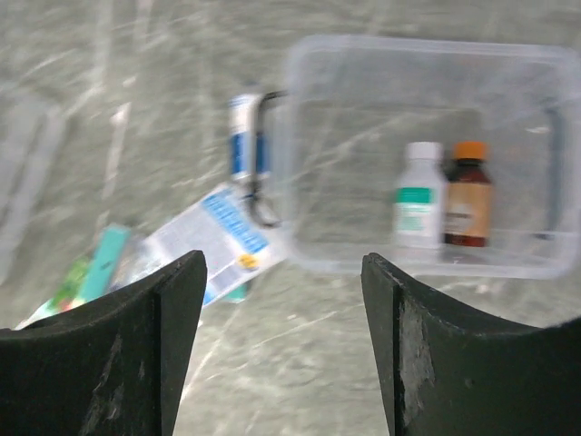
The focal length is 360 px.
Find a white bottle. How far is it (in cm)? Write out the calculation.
Pixel: (420, 195)
Endpoints: (416, 247), (425, 142)
Size in pixels = √((425 − 416)² + (247 − 142)²) = 105 px
Actual size ≈ 9.9 cm
Depth = focal length × actual size / size in pixels = 360 × 9.9 / 105 = 33.9 cm
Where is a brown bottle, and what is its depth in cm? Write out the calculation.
Pixel: (470, 188)
Endpoints: (465, 245), (474, 142)
Size in pixels = √((474 − 465)² + (245 − 142)²) = 103 px
Actual size ≈ 9.8 cm
Depth = focal length × actual size / size in pixels = 360 × 9.8 / 103 = 34.3 cm
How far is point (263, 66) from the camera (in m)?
0.368
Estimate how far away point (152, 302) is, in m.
0.095
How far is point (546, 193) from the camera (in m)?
0.315
